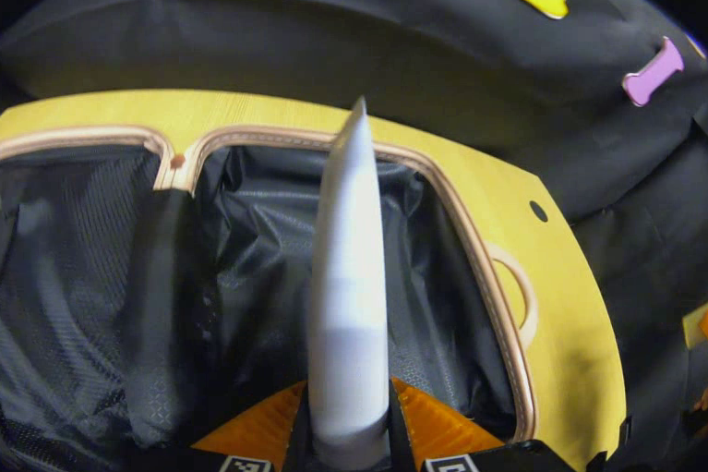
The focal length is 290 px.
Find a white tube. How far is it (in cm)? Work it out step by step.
Location: (345, 312)
Edges: (310, 283), (385, 283)
Apparent size = 385 - 310 = 75 px
Actual size: about 3.0 cm
Depth = focal length * actual size / apparent size = 290 * 3.0 / 75 = 11.6 cm
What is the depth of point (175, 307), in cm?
11.5
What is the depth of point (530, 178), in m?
0.55
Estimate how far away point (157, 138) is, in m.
0.16
